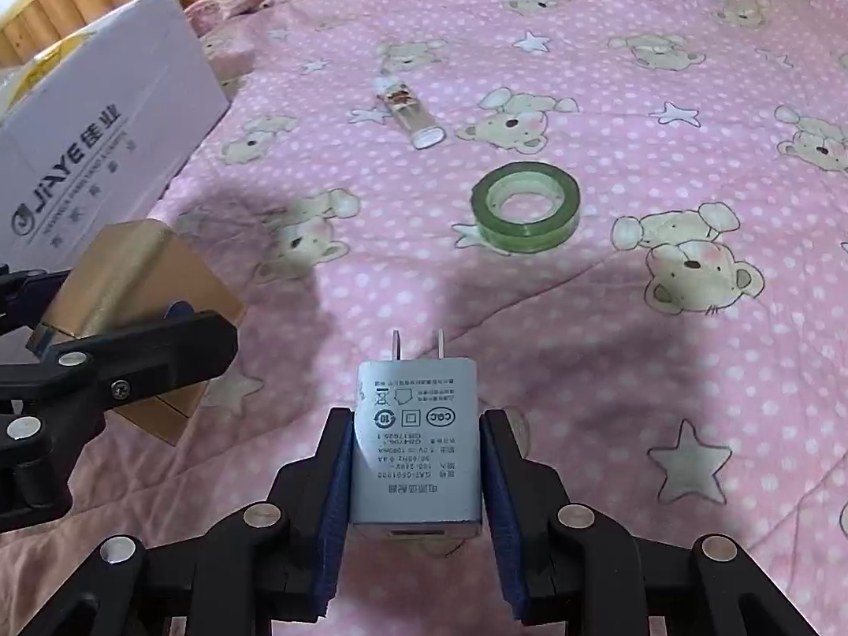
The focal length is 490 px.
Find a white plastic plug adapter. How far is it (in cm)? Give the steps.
Location: (416, 446)
Edges: (355, 432), (479, 435)
Size in the image = √((479 − 355)² + (435 − 432)²) = 124 px
Real size ≈ 2.9 cm
Distance = focal length × real size ÷ size in the image = 490 × 2.9 ÷ 124 = 11.5 cm
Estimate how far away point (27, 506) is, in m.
0.06
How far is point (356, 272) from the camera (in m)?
0.21
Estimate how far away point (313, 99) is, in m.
0.33
